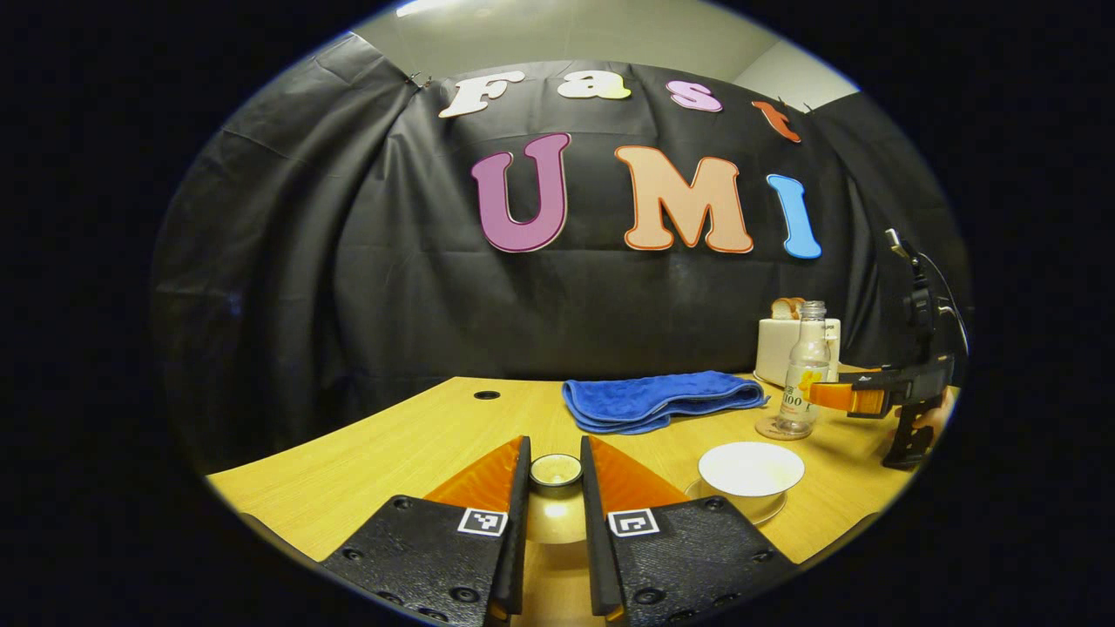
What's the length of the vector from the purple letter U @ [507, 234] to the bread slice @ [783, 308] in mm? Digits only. 656
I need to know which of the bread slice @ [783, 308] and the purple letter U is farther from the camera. purple letter U
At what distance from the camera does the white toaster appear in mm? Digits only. 460
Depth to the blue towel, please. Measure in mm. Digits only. 394
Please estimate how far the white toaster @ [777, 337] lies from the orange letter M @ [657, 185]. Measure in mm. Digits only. 472
